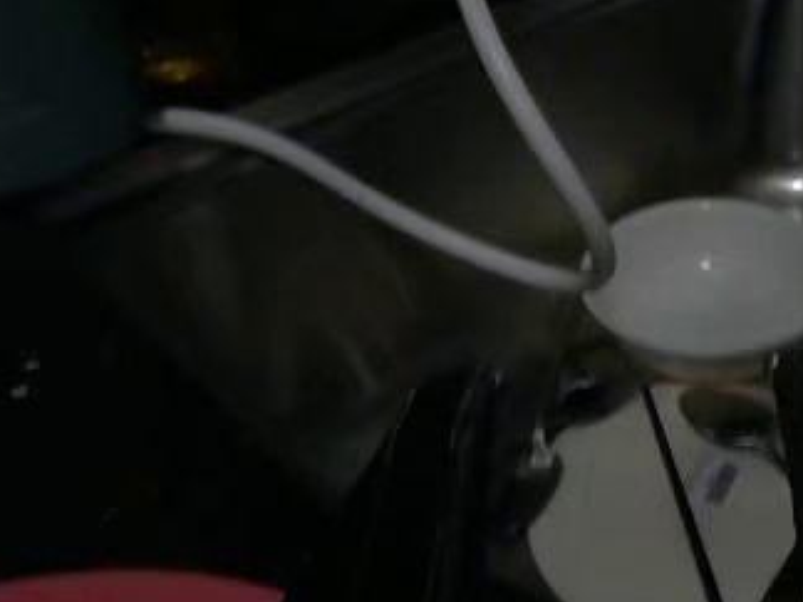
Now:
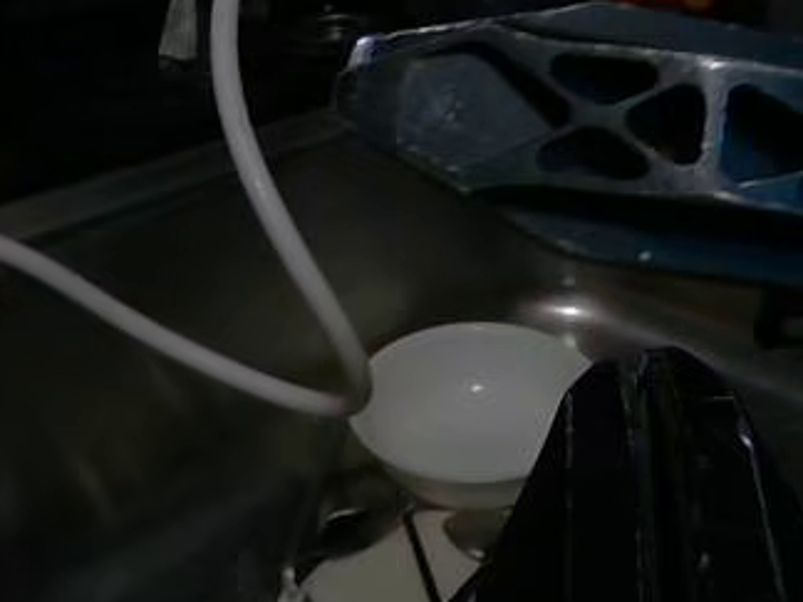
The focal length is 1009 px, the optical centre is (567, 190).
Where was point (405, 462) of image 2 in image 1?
[640, 336]
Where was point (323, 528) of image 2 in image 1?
[563, 398]
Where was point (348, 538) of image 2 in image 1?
[588, 407]
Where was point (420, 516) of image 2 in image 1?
[656, 388]
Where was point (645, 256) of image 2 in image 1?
moved
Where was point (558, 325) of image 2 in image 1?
[785, 200]
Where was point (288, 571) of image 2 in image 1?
[538, 433]
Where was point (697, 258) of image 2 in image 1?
moved
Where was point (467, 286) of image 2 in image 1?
[691, 162]
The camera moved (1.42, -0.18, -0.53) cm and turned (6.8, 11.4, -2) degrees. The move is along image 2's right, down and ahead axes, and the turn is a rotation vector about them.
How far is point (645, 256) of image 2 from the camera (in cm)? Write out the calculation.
In image 1: it moved, so can't triangulate
Depth ≈ 11.1 cm
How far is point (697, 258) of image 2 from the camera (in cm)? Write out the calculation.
In image 1: it moved, so can't triangulate
Depth ≈ 11.0 cm
